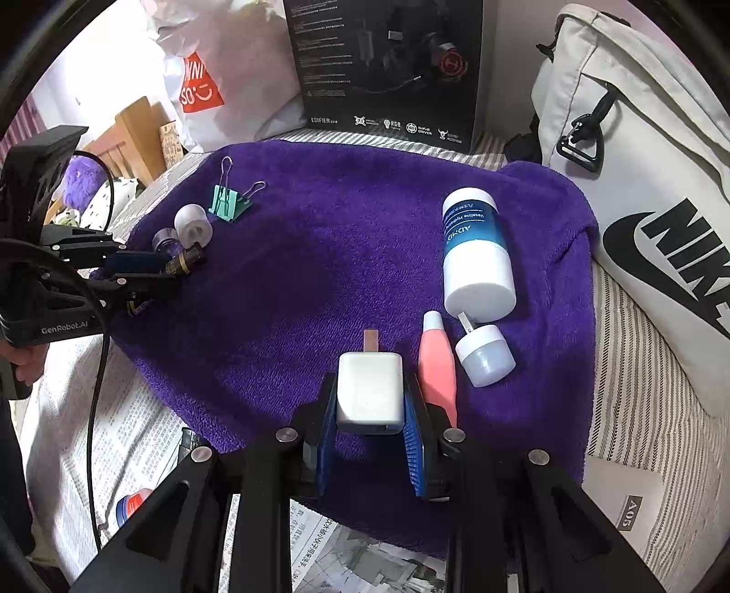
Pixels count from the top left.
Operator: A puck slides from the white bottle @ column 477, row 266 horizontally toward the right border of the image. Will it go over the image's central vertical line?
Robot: no
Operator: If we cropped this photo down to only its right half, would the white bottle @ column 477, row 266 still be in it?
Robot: yes
